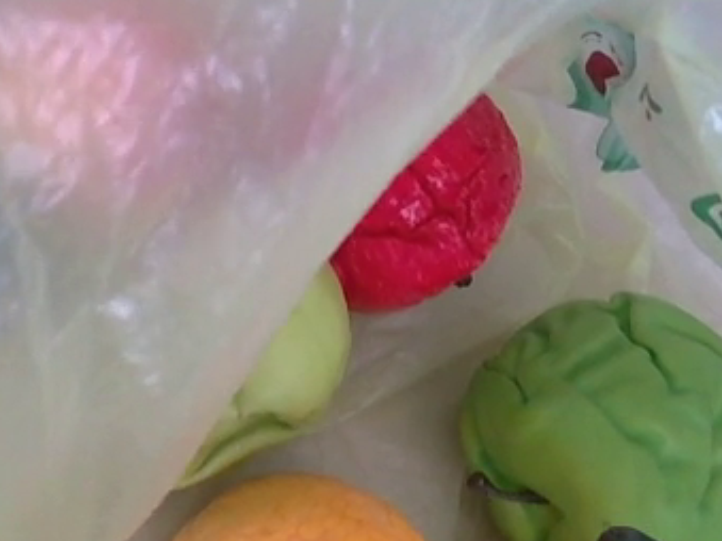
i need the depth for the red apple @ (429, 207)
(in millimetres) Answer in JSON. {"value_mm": 191}
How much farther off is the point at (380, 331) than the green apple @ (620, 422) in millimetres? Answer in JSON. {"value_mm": 45}
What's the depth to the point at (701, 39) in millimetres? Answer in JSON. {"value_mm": 124}
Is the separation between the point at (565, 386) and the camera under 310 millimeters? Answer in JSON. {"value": true}
